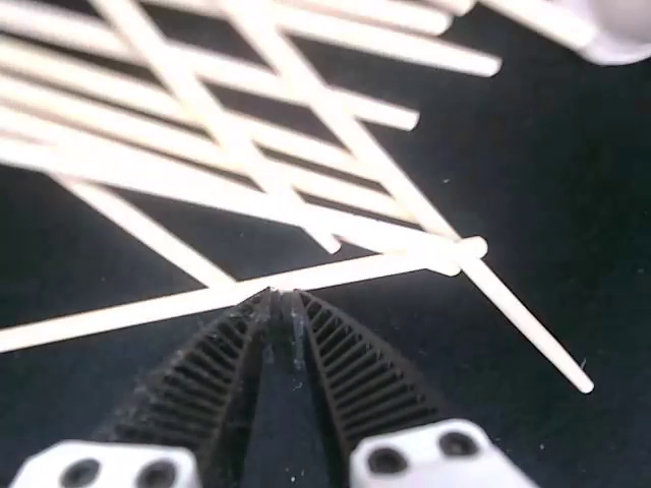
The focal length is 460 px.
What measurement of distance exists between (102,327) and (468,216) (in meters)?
0.110

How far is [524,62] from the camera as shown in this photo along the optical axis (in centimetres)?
11.8

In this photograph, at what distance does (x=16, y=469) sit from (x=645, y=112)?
0.710 ft

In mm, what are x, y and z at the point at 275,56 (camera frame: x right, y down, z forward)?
(-11, -44, 112)

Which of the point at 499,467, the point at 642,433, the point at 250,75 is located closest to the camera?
the point at 499,467

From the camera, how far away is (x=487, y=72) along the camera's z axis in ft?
0.384

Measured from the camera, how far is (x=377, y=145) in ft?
0.399

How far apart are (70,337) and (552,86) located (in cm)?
15.0

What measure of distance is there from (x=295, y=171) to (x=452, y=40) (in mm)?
51

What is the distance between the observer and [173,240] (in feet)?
0.415

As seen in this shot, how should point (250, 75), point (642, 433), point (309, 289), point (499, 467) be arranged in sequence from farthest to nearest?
1. point (642, 433)
2. point (309, 289)
3. point (250, 75)
4. point (499, 467)

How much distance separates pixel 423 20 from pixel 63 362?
0.136 m

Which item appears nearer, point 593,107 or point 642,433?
point 593,107

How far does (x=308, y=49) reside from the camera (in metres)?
0.112

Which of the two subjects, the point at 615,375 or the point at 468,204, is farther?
the point at 615,375

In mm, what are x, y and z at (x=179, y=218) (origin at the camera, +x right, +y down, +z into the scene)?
(-38, -5, 125)

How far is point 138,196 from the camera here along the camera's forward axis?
0.401ft

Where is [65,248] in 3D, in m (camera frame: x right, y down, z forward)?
(-0.069, 0.003, 0.126)

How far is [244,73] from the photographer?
113mm

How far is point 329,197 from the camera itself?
0.410ft

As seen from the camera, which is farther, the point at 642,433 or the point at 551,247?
the point at 642,433

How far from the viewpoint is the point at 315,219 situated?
5.00 inches

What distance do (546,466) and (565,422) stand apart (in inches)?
0.75
